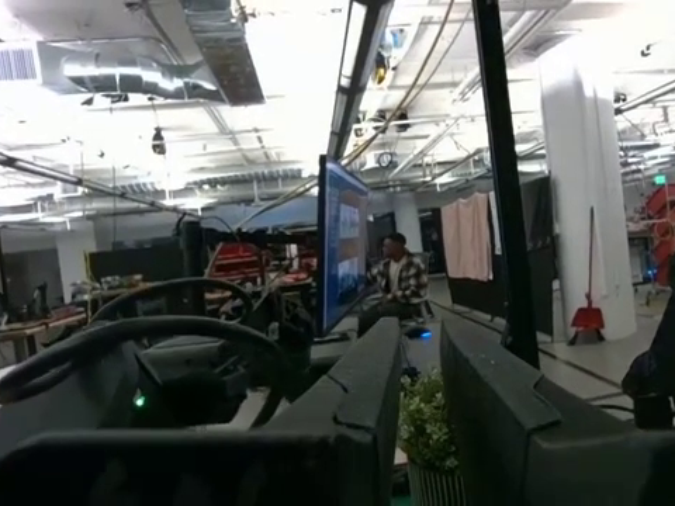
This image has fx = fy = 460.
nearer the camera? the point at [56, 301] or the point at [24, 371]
That's the point at [24, 371].
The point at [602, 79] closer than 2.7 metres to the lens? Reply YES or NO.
NO
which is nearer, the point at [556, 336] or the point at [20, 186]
The point at [556, 336], I think.
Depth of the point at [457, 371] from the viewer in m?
That's 0.09 metres.
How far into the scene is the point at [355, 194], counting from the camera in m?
Estimated at 1.46 metres.
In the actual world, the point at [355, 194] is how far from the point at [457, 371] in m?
The distance is about 1.39 metres.
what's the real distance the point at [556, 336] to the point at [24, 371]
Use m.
Straight line: 4.94 metres.
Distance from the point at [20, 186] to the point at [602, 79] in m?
Roughly 6.26 metres.
